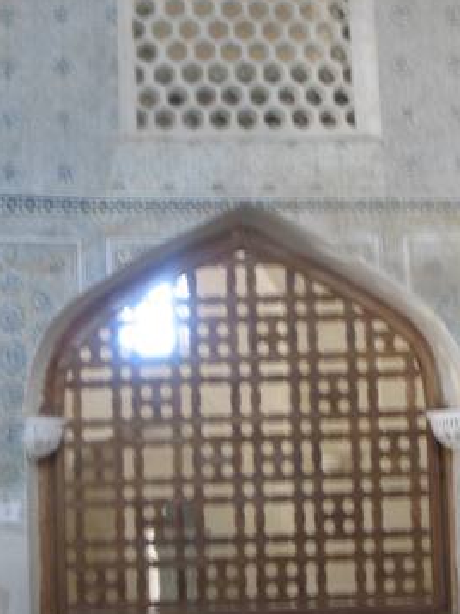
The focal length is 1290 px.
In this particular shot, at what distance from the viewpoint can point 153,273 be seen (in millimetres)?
5702

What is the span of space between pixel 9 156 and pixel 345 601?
2420 mm

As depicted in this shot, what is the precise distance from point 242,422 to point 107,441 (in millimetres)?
605

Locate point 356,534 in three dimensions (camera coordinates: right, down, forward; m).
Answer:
(0.56, 1.01, 5.66)

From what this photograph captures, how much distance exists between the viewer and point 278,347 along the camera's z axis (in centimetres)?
578

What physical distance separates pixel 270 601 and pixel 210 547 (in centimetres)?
35

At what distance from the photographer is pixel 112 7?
575cm

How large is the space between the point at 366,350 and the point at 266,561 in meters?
1.04

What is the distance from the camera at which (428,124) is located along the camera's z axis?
5.77m

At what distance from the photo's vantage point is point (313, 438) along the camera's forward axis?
568 centimetres

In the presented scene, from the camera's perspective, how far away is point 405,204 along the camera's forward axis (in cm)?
565

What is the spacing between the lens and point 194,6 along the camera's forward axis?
5.86 metres

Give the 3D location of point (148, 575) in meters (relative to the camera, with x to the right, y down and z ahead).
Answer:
(-0.36, 1.18, 5.61)

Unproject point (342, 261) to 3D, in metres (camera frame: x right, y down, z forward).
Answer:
(0.49, -0.20, 5.64)

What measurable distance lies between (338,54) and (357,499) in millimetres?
2011

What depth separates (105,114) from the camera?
5618 millimetres

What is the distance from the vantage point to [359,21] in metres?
5.86

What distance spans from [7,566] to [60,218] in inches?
57.8
